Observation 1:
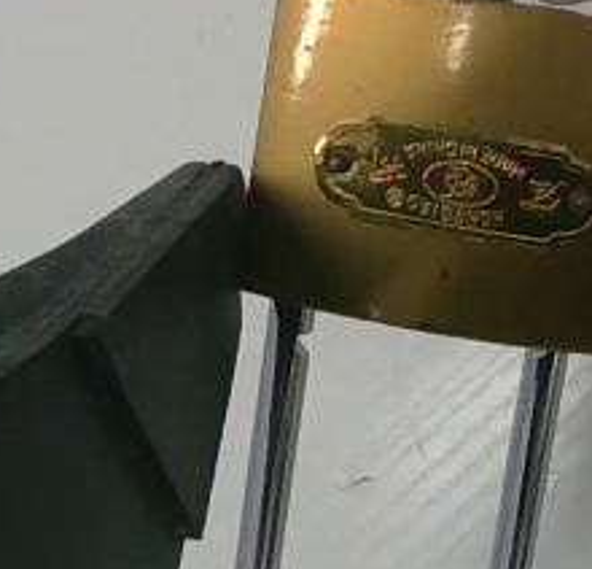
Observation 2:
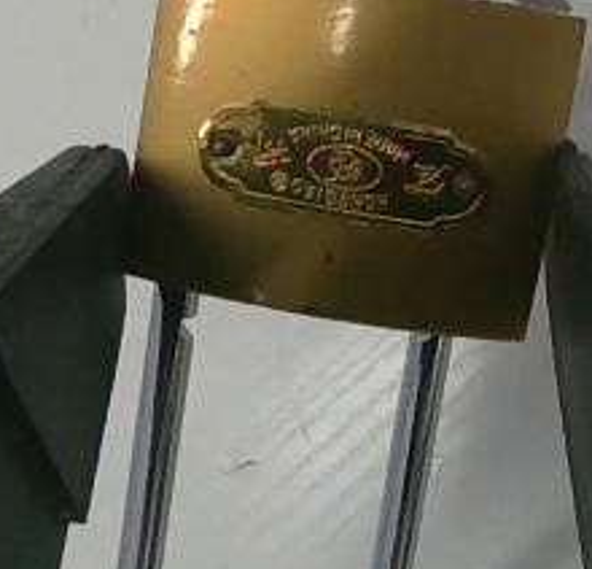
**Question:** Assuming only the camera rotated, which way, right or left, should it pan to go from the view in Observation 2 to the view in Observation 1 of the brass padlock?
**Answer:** left

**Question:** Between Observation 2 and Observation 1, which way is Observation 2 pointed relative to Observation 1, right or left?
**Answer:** right

